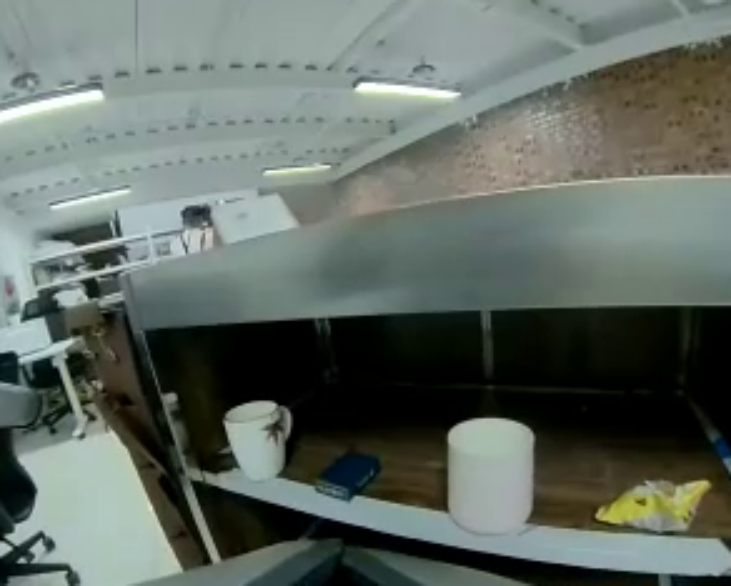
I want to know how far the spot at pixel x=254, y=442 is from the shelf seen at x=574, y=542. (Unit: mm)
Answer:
384 mm or so.
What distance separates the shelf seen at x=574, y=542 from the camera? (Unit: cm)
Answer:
That's 28.4 cm.
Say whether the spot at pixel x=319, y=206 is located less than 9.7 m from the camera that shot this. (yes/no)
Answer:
yes
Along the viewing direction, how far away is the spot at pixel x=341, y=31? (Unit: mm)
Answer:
The depth is 2972 mm.
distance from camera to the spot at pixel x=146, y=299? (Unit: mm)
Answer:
Approximately 428 mm.
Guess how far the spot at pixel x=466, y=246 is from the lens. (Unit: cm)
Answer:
That's 25.4 cm.
